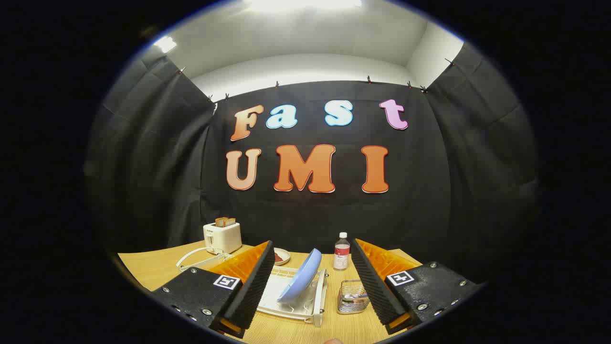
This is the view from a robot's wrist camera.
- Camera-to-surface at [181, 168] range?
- roughly 80.6 cm
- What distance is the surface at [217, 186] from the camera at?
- roughly 93.9 cm
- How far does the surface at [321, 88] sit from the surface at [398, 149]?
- roughly 72.4 cm
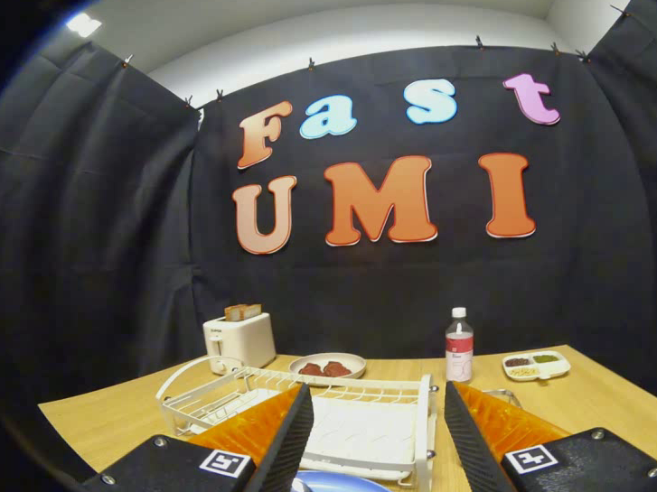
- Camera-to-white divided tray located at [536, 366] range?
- roughly 46.6 cm
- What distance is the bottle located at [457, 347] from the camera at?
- roughly 50.0 cm
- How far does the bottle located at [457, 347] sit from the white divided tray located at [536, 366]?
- roughly 20.5 cm
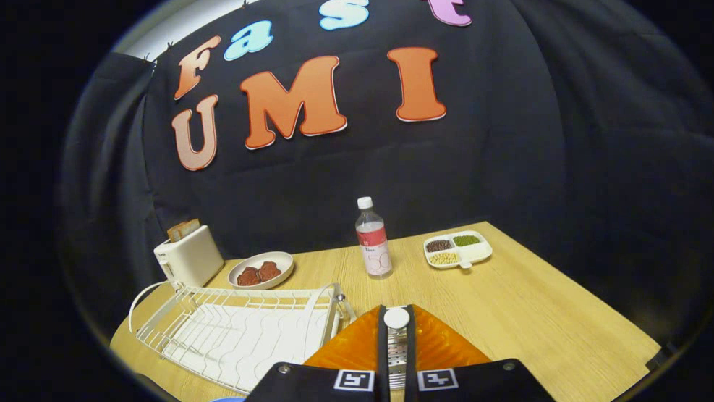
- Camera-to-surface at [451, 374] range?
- roughly 5.5 cm
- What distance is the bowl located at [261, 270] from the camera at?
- roughly 56.5 cm
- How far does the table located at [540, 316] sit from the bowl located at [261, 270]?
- roughly 61.6 cm
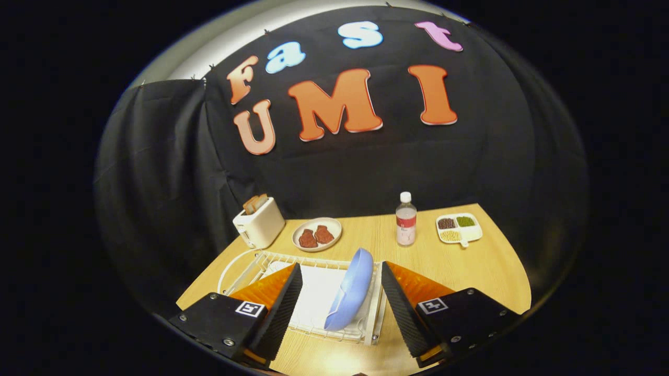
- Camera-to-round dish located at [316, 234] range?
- roughly 61.5 cm
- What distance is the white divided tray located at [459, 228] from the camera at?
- roughly 43.6 cm
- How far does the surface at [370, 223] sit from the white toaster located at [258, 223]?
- roughly 41.0 cm
